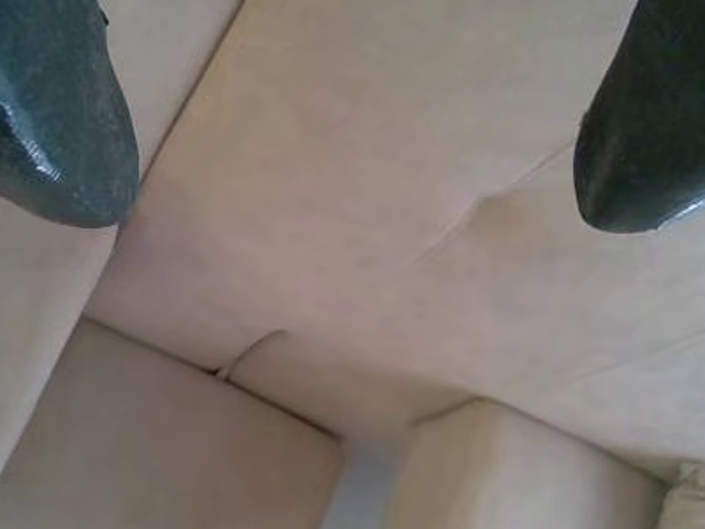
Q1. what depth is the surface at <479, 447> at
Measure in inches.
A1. Roughly 39.6 in

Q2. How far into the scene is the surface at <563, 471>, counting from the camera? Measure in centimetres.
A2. Roughly 103.9 cm

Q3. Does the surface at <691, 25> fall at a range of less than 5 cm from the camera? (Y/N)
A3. N

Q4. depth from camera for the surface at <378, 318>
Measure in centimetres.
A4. Roughly 91.3 cm

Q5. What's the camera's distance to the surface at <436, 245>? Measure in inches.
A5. Roughly 30.8 in

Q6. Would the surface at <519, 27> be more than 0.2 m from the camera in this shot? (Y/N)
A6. Y

